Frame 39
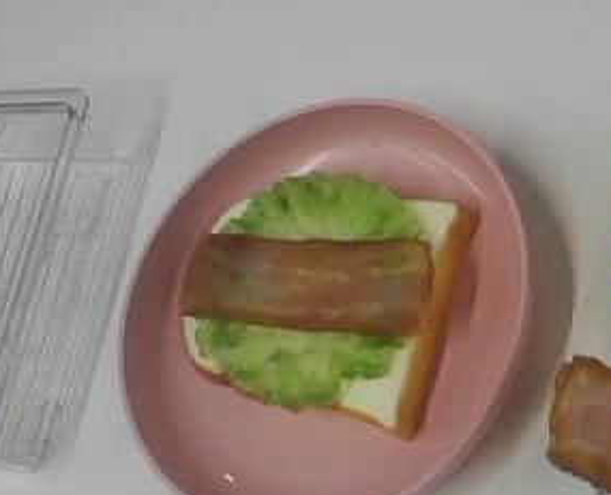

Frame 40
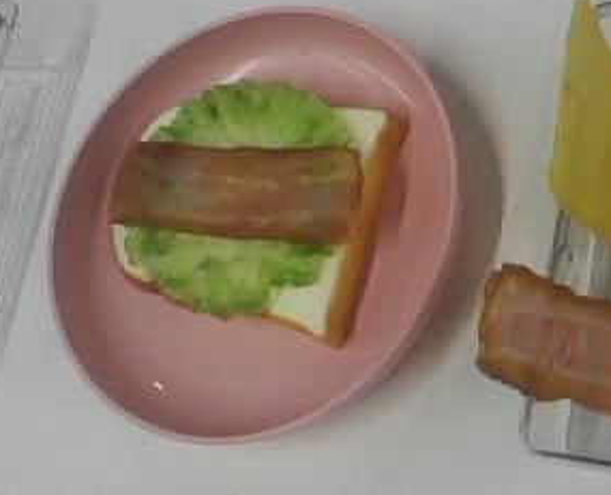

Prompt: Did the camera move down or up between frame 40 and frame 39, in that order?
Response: Up

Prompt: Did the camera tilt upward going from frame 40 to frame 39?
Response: Yes

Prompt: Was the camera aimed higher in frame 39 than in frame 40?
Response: Yes

